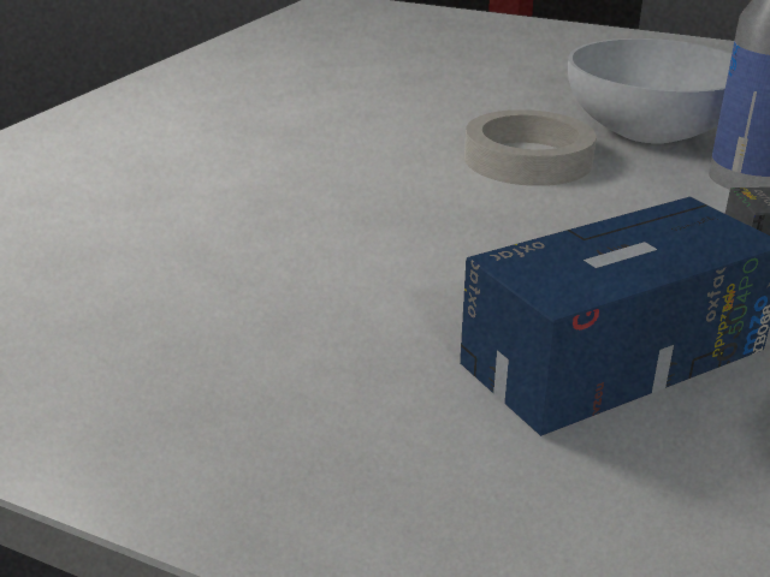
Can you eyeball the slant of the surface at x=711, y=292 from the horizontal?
approximately 90°
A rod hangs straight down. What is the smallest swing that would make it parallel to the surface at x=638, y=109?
approximately 17°
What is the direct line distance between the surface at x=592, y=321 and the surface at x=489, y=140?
approximately 31.9 centimeters
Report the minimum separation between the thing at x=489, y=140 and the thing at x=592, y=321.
approximately 16.8 centimeters
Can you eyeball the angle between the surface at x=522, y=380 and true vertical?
approximately 0°
